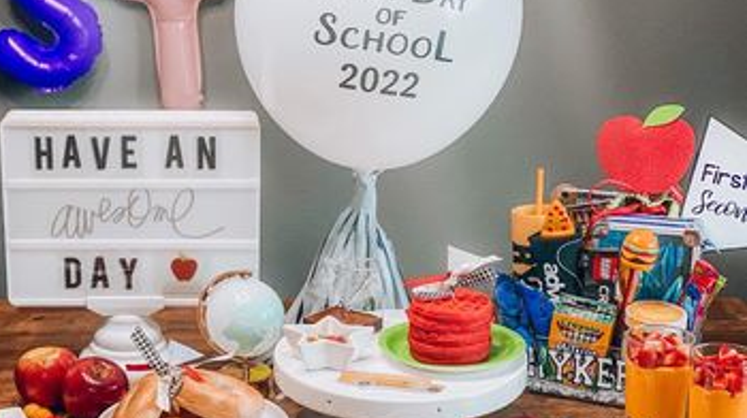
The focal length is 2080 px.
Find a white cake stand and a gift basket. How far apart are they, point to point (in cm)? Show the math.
White cake stand: at (398, 404), depth ≈ 283.2 cm
Gift basket: at (605, 269), depth ≈ 306.7 cm
Difference across the image ≈ 37.1 cm
Depth difference = 306.7 - 283.2 = 23.5 cm
Total distance = sqrt(difference across the image^2 + depth difference^2) = sqrt(37.1^2 + 23.5^2) = 43.9 cm
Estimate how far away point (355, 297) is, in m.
3.256
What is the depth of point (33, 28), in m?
3.673
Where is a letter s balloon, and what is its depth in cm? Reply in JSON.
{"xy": [52, 3], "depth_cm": 359.5}
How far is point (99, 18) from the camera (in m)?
3.666
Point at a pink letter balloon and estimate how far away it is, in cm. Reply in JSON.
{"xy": [173, 11], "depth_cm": 362.9}
